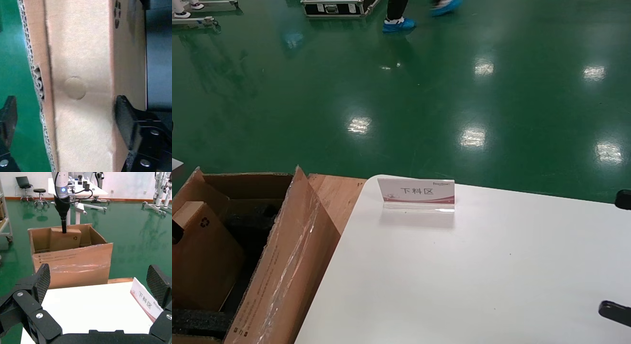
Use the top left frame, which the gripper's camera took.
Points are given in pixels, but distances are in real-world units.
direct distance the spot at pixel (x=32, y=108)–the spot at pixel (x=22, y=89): 0.130 m
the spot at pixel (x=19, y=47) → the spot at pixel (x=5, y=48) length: 0.095 m
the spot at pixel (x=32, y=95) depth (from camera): 1.170 m
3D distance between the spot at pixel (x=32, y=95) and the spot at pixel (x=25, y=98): 0.055 m
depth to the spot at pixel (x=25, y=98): 1.193 m
